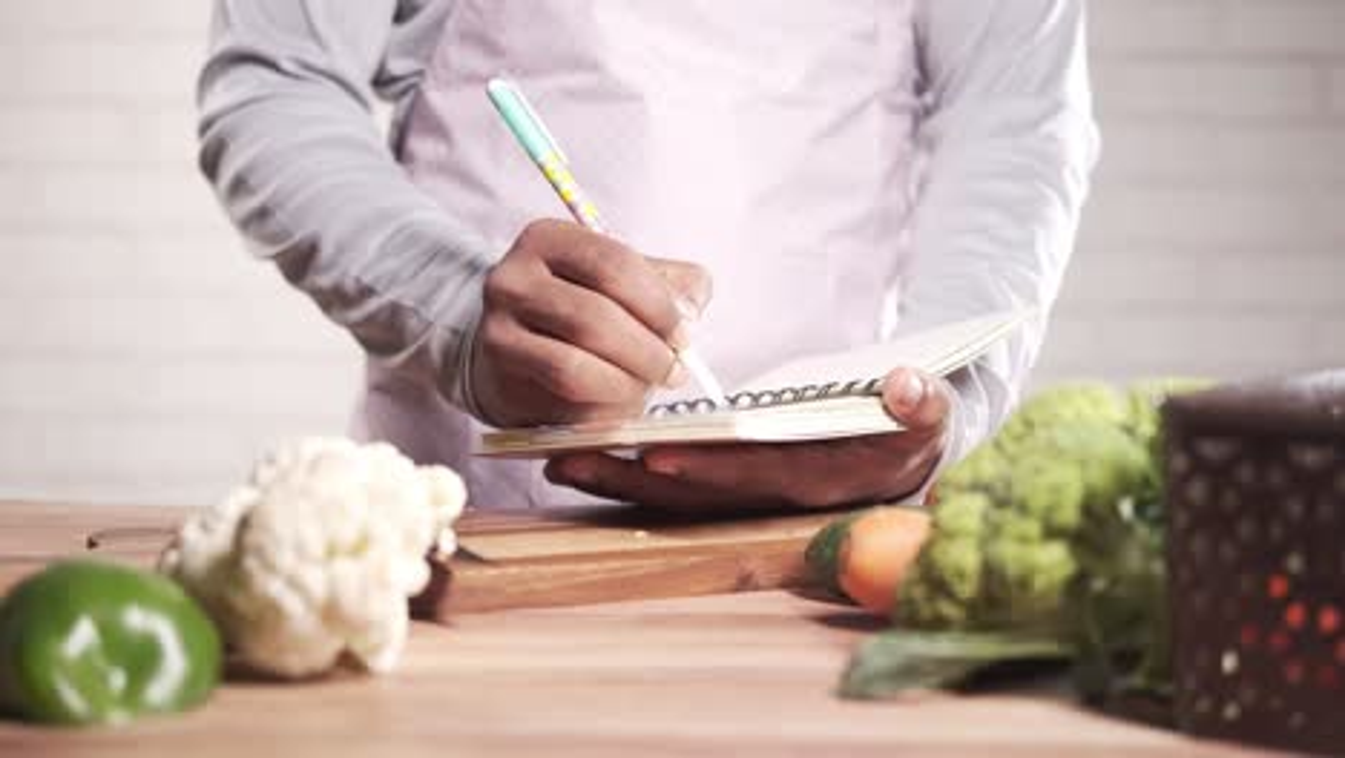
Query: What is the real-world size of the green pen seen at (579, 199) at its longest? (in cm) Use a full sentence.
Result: Measured along its longest side, the green pen seen at (579, 199) is about 15.5 centimetres.
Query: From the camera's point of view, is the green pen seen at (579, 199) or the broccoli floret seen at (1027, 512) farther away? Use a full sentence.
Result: Between the broccoli floret seen at (1027, 512) and the green pen seen at (579, 199), the greater distance from the camera belongs to the green pen.
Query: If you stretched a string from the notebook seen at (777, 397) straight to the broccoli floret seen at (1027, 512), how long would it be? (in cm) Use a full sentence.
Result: The straight-line distance between the notebook seen at (777, 397) and the broccoli floret seen at (1027, 512) is 25.7 centimetres.
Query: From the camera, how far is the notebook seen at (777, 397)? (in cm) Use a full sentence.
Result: Looking through the camera, the notebook seen at (777, 397) is about 117.9 centimetres away.
